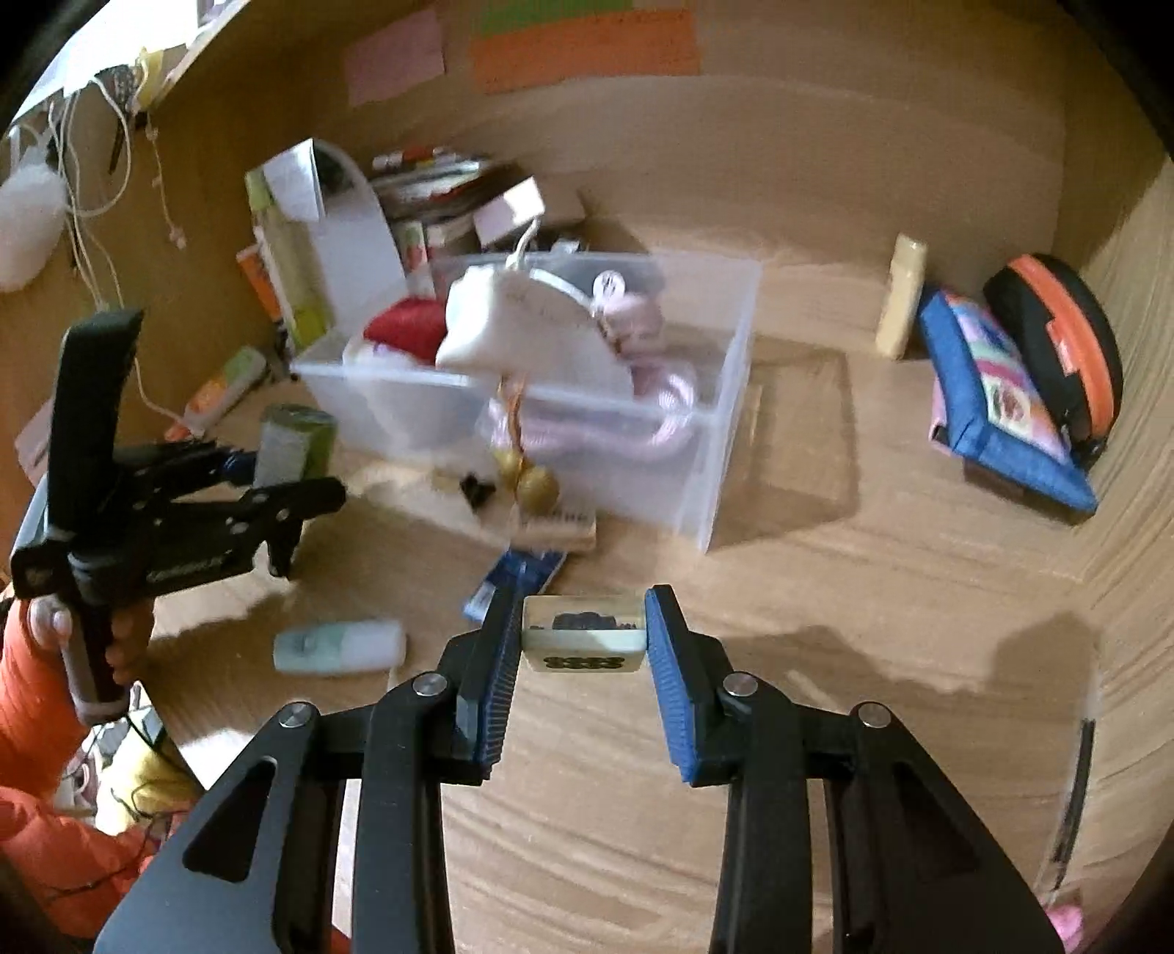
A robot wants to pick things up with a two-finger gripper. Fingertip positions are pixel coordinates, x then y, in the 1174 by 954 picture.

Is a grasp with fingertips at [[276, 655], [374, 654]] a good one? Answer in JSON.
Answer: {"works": false, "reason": "finger_hits_object"}

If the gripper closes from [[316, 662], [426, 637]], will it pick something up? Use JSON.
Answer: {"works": false, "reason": "finger_hits_object"}

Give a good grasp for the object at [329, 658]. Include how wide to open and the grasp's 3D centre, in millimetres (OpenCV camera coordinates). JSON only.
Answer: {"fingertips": [[334, 699], [346, 611]], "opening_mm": 46, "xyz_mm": [-112, 77, 180]}

